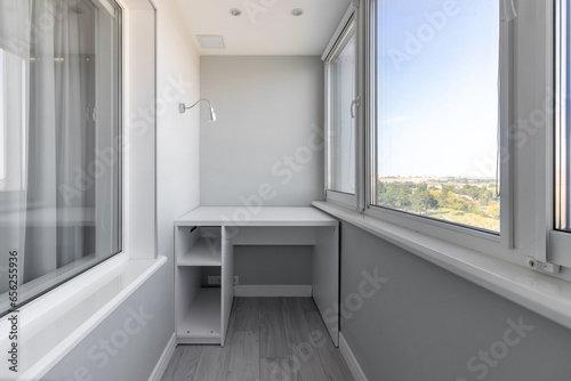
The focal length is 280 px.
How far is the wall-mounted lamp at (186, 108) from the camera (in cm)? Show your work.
Endpoints: (178, 106), (216, 116)
True size ≈ 28.9 cm
Size in the image = sqrt((216 - 178)^2 + (116 - 106)^2) = 39 px
Depth = focal length * true size / size in the image = 280 * 28.9 / 39 = 207.5 cm
